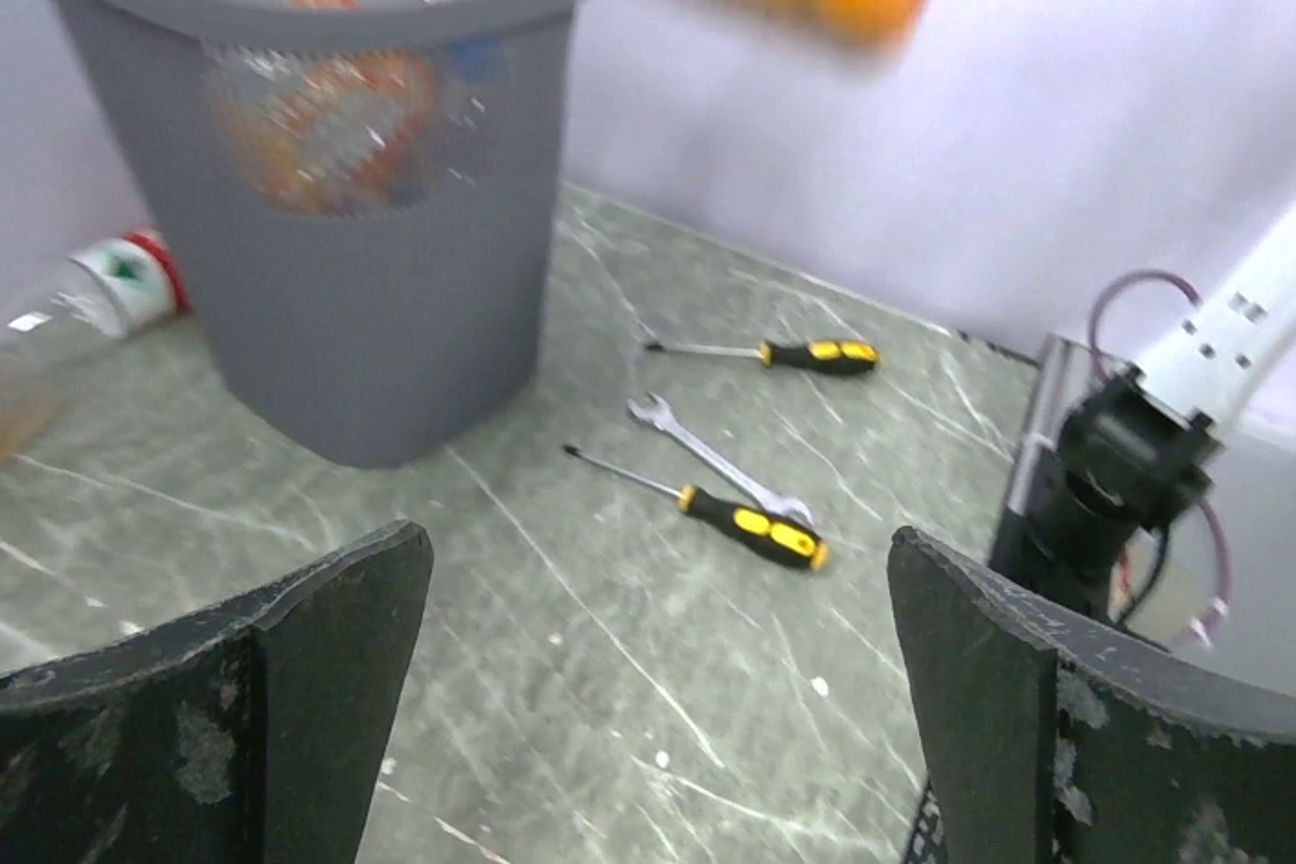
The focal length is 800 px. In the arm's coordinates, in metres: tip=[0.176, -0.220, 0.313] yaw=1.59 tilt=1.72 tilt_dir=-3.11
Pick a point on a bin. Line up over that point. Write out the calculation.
Bin: pixel (337, 133)
Going straight down, the gripper lands: below the image
Error right in the image ~ -0.156 m
Error up in the image ~ 0.273 m
Image right, in the arm's axes = (cos(yaw), sin(yaw)) = (cos(1.59), sin(1.59)) = (-0.019, 1.000)
Image up, in the arm's axes = (-sin(yaw), cos(yaw)) = (-1.000, -0.019)
Move = error right * image right + error up * image up = -0.156 * (-0.019, 1.000) + 0.273 * (-1.000, -0.019) = (-0.270, -0.161) m
Target = tip + move = (0.176, -0.220) + (-0.270, -0.161) = (-0.094, -0.381) m
Distance to move = sqrt((-0.270)**2 + (-0.161)**2) = 0.314 m
Lined up to begin with (within 0.02 m)? 0.314 >= 0.02, so no
